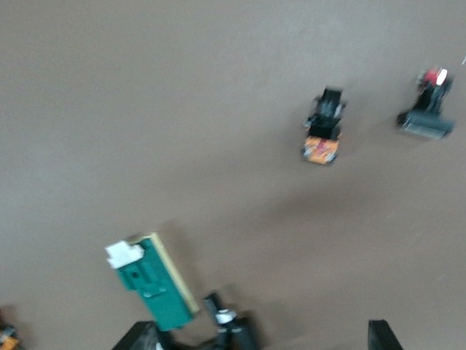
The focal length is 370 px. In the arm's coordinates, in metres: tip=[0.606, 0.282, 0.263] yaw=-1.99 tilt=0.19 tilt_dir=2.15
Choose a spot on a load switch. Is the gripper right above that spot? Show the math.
Load switch: pixel (152, 283)
Going straight down, the gripper lands at: (297, 188)
Error right in the picture: about -0.173 m
Error up in the picture: about -0.110 m
Picture right, in the arm's axes = (cos(yaw), sin(yaw)) = (cos(-1.99), sin(-1.99)) = (-0.407, -0.913)
Picture up, in the arm's axes = (-sin(yaw), cos(yaw)) = (0.913, -0.407)
Move = error right * picture right + error up * picture up = -0.173 * (-0.407, -0.913) + (-0.110) * (0.913, -0.407) = (-0.030, 0.203) m
Target = tip + move = (0.606, 0.282) + (-0.030, 0.203) = (0.576, 0.485) m
Length of the move = sqrt((-0.030)^2 + 0.203^2) = 0.205 m
Lined up (within 0.02 m)? 0.205 >= 0.02, so no
